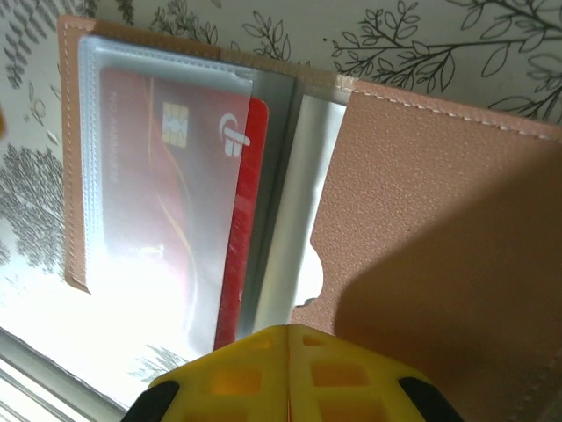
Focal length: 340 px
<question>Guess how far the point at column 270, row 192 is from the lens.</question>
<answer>9.0 centimetres</answer>
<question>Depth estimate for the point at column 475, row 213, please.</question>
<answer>6.4 centimetres</answer>
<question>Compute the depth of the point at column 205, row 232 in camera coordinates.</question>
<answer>9.4 centimetres</answer>
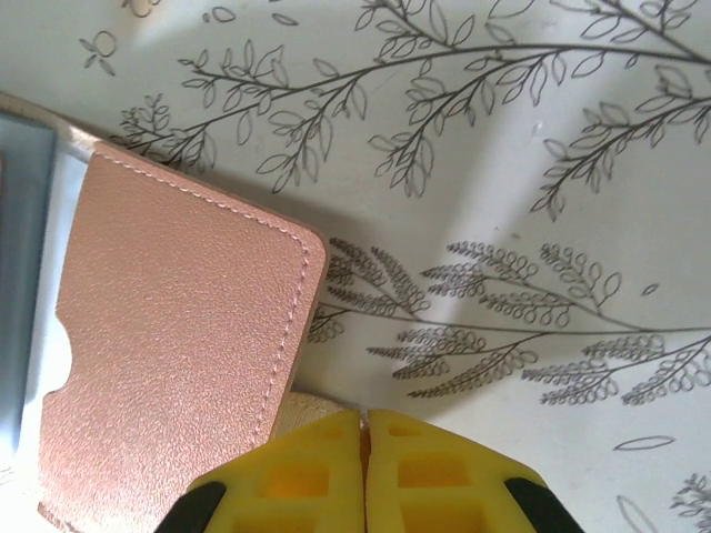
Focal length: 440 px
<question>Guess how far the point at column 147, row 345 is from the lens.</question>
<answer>9.8 centimetres</answer>
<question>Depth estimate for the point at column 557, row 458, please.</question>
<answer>9.5 centimetres</answer>
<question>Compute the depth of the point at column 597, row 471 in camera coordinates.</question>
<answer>9.3 centimetres</answer>
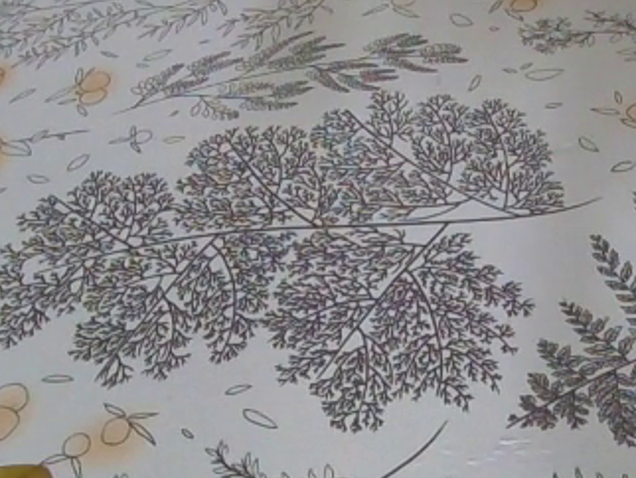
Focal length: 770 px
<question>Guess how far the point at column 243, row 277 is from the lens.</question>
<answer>20.3 centimetres</answer>
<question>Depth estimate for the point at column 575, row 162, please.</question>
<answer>20.1 centimetres</answer>
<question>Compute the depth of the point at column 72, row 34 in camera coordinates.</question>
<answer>29.0 centimetres</answer>
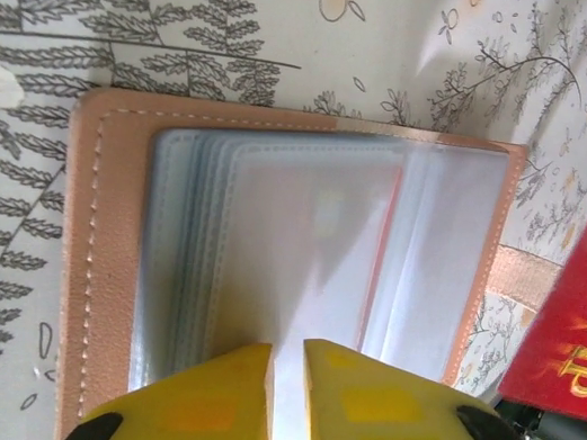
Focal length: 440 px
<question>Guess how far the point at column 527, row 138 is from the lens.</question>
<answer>20.2 centimetres</answer>
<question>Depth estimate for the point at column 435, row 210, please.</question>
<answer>13.7 centimetres</answer>
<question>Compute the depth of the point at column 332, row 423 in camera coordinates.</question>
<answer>6.2 centimetres</answer>
